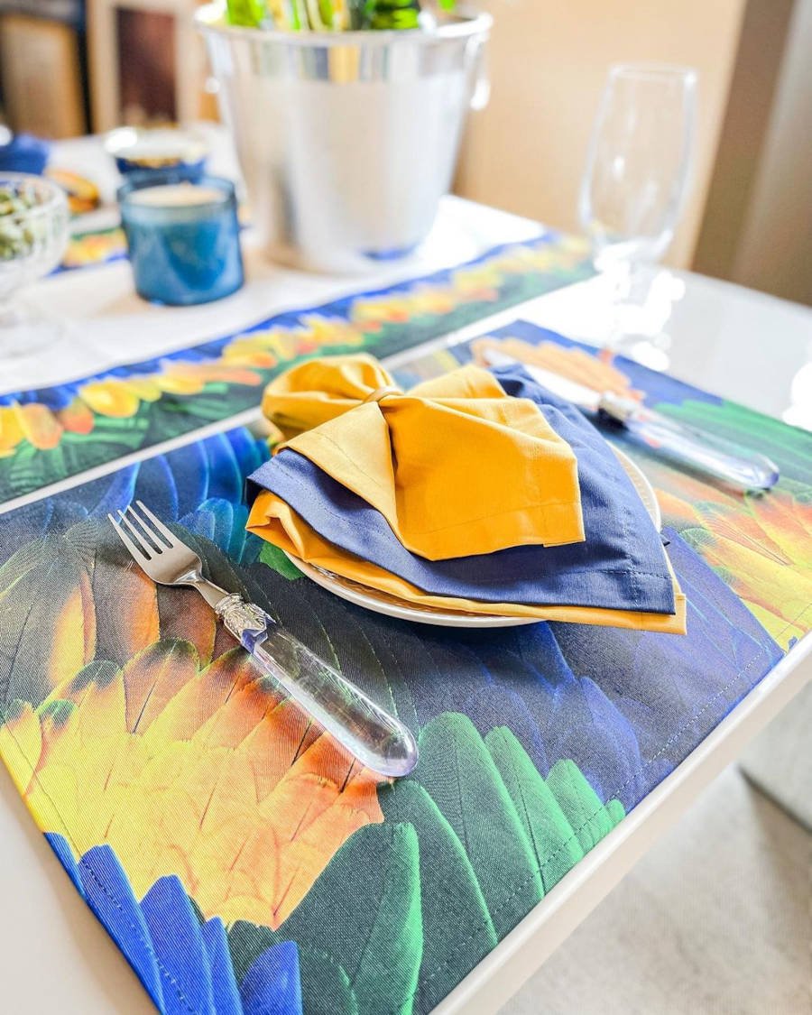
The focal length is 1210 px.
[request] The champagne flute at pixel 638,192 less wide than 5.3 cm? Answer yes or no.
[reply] no
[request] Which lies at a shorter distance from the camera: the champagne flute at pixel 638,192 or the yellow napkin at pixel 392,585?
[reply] the yellow napkin
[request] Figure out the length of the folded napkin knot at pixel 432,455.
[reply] ~17.2 cm
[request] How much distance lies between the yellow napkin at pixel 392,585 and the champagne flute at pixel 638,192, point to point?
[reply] ~43.9 cm
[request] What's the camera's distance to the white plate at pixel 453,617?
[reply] ~56.4 cm
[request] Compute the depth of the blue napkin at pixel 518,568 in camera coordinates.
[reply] ~58.2 cm
